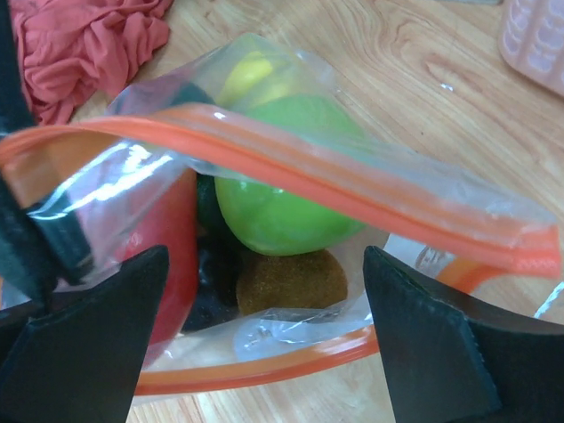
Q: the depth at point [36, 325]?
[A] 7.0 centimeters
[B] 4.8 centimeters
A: A
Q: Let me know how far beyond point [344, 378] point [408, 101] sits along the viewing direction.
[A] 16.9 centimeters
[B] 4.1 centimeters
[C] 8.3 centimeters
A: B
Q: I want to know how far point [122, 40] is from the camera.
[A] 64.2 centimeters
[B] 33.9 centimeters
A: B
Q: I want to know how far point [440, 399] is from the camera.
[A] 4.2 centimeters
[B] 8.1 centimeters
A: B
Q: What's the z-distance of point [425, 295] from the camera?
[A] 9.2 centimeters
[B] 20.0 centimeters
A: A
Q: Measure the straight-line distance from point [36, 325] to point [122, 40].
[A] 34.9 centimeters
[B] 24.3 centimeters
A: A
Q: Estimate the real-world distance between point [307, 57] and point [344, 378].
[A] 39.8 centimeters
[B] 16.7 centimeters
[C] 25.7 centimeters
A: C
